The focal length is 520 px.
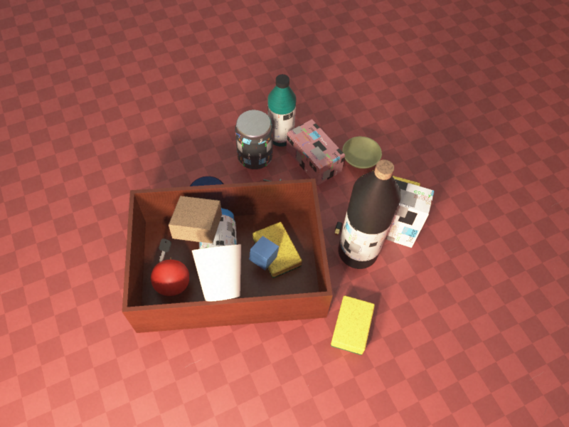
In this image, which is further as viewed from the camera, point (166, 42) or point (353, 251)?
point (166, 42)

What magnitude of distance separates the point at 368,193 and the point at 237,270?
0.273 m

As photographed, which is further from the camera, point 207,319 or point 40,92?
point 40,92

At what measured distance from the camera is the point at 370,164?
4.119 ft

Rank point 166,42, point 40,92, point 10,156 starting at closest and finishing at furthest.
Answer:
point 10,156 < point 40,92 < point 166,42

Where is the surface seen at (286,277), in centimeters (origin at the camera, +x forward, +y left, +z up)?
(110.5, -0.5, -13.5)

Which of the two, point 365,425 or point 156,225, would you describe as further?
point 156,225

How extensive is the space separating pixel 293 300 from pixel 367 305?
0.169 meters

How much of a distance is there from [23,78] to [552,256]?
1.369 metres

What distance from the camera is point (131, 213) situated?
1041 millimetres

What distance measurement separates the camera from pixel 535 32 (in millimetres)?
1520

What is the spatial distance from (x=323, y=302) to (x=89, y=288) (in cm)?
48.7

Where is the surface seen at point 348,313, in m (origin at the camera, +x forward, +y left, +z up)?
(1.035, -0.127, -0.197)

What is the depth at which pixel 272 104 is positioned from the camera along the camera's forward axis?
117.2 centimetres

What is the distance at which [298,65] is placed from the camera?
4.683ft

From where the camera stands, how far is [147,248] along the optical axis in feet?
3.712

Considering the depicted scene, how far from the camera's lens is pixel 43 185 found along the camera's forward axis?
1211mm

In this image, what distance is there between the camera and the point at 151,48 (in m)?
1.449

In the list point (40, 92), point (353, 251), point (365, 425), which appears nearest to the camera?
point (365, 425)

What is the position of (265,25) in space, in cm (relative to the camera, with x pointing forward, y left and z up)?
(150.6, 5.4, 53.8)

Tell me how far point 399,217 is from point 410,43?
2.128 ft

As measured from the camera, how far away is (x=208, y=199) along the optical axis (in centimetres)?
105.9

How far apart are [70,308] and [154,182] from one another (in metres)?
0.335
